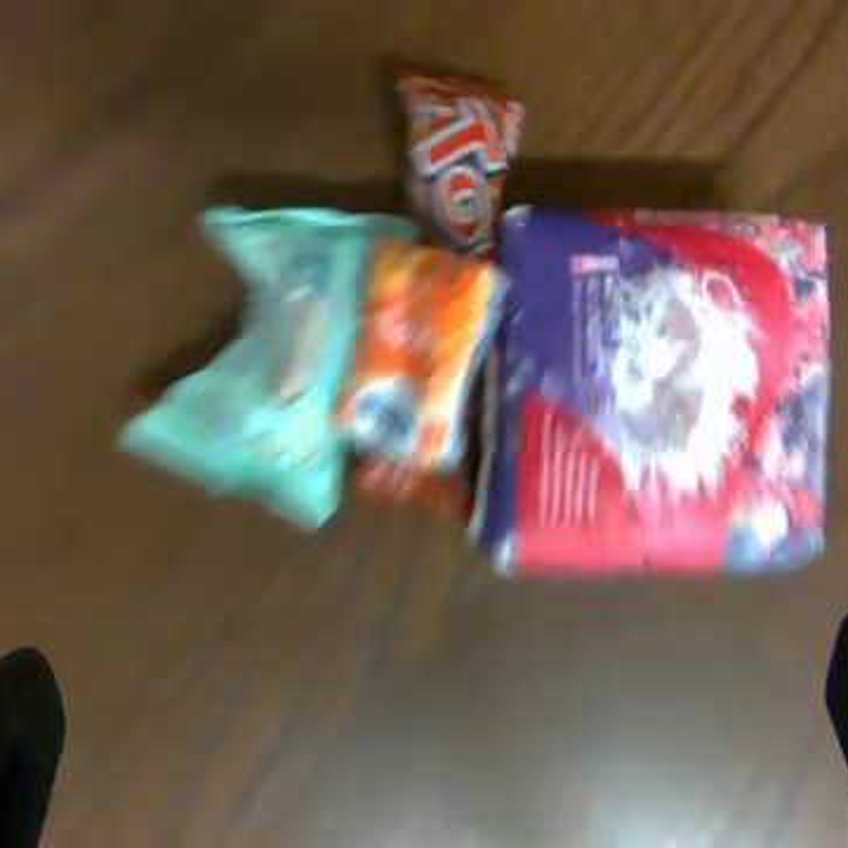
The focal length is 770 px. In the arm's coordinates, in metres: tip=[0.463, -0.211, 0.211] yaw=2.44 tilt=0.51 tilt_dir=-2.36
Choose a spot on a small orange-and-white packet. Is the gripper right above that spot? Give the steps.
Small orange-and-white packet: at (420, 330)
Where the gripper would land: (401, 548)
Error right in the picture ≈ 0.004 m
Error up in the picture ≈ 0.078 m
Picture right, in the arm's axes = (cos(yaw), sin(yaw)) = (cos(2.44), sin(2.44)) = (-0.764, 0.645)
Picture up, in the arm's axes = (-sin(yaw), cos(yaw)) = (-0.645, -0.764)
Move = error right × picture right + error up × picture up = 0.004 × (-0.764, 0.645) + 0.078 × (-0.645, -0.764) = (-0.053, -0.057) m
New position = tip + move = (0.463, -0.211) + (-0.053, -0.057) = (0.410, -0.268) m
Length of the move = √((-0.053)² + (-0.057)²) = 0.078 m
Lined up (within 0.02 m)? 0.078 ≥ 0.02, so no
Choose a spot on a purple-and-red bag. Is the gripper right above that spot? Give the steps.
Purple-and-red bag: at (663, 387)
Where the gripper would land: (401, 548)
Error right in the picture ≈ 0.089 m
Error up in the picture ≈ 0.061 m
Picture right, in the arm's axes = (cos(yaw), sin(yaw)) = (cos(2.44), sin(2.44)) = (-0.764, 0.645)
Picture up, in the arm's axes = (-sin(yaw), cos(yaw)) = (-0.645, -0.764)
Move = error right × picture right + error up × picture up = 0.089 × (-0.764, 0.645) + 0.061 × (-0.645, -0.764) = (-0.107, 0.011) m
New position = tip + move = (0.463, -0.211) + (-0.107, 0.011) = (0.356, -0.200) m
Length of the move = √((-0.107)² + 0.011²) = 0.108 m
Lined up (within 0.02 m)? 0.108 ≥ 0.02, so no
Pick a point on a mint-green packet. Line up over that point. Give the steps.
Mint-green packet: at (276, 354)
Where the gripper would land: (401, 548)
Error right in the picture ≈ -0.048 m
Error up in the picture ≈ 0.074 m
Picture right, in the arm's axes = (cos(yaw), sin(yaw)) = (cos(2.44), sin(2.44)) = (-0.764, 0.645)
Picture up, in the arm's axes = (-sin(yaw), cos(yaw)) = (-0.645, -0.764)
Move = error right × picture right + error up × picture up = -0.048 × (-0.764, 0.645) + 0.074 × (-0.645, -0.764) = (-0.011, -0.087) m
New position = tip + move = (0.463, -0.211) + (-0.011, -0.087) = (0.452, -0.298) m
Length of the move = √((-0.011)² + (-0.087)²) = 0.088 m
Already lined up (within 0.02 m)? 0.088 ≥ 0.02, so no
